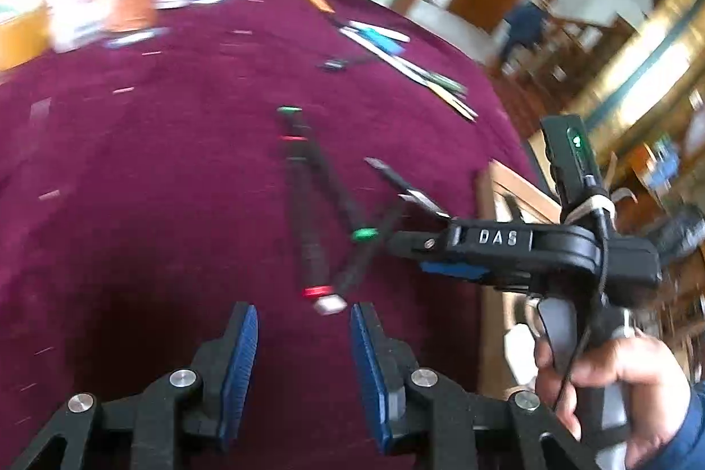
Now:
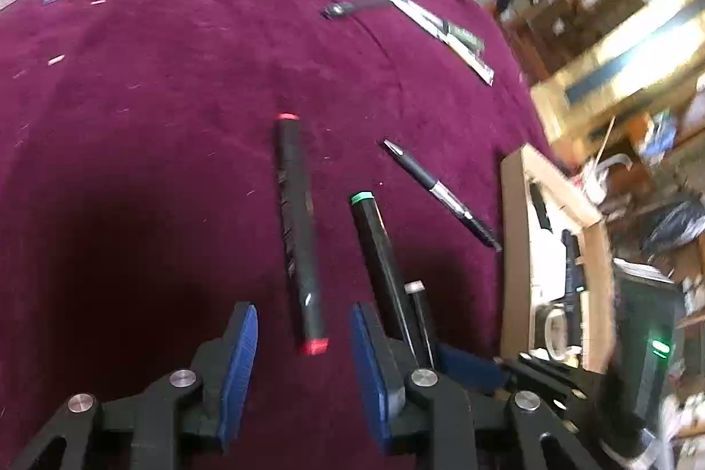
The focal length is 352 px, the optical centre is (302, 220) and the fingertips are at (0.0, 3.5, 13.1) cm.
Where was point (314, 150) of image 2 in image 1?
[315, 166]
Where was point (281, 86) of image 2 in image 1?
[289, 119]
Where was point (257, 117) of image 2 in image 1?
[270, 142]
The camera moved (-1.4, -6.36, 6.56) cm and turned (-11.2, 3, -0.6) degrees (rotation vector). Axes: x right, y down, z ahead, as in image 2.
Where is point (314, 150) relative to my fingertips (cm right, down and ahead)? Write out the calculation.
Match in image 1: (315, 166)
Lens distortion: small
Without the rotation = (315, 166) rotated by (11.2, -3, 0.6) degrees = (298, 93)
Disparity in y = 93 - 150 = -57 px
Pixels from centre = 93 - 220 = -127 px
Depth = (focal length * move down - pixels from centre * move ahead) / disparity = (352 * (-6.36) - (-127) * 6.56) / (-57) = (-2238.72 - (-833.12)) / (-57) = -1405.6 / (-57) = 24.7 cm
Right of the camera = (x - centre x) * depth / focal length = (314 - 302) * 24.7 / 352 = 0.8 cm
Down from the camera = (y - centre y) * depth / focal length = (150 - 220) * 24.7 / 352 = -4.9 cm
Offset = (right, down, depth) - fingertips = (0.8, -4.9, 24.7) - (0.0, 3.5, 13.1) = (0.8, -8.4, 11.6) cm
Between the fingers? no
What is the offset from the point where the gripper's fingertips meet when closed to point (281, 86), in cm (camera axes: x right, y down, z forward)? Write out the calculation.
Match in image 1: (289, 119)
Lens distortion: too large to triangulate
Depth: about 24.4 cm
Right of the camera: about -1.6 cm
Down from the camera: about -9.7 cm
Offset = (right, down, depth) - fingertips = (-1.6, -9.7, 24.4) - (0.0, 3.5, 13.1) = (-1.6, -13.2, 11.3) cm
Between the fingers? no
